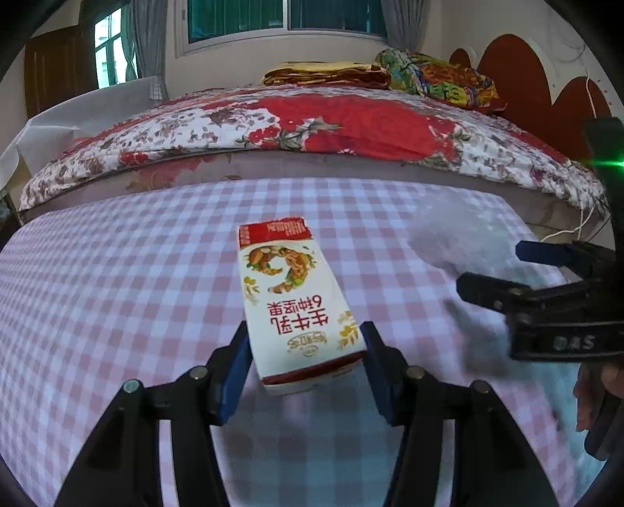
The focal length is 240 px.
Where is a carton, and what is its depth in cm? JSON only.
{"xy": [291, 302], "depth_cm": 11.8}
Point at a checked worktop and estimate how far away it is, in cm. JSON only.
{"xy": [117, 273], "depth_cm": 18.6}
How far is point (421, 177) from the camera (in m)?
0.308
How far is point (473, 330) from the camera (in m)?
0.141
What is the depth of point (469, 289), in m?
0.117
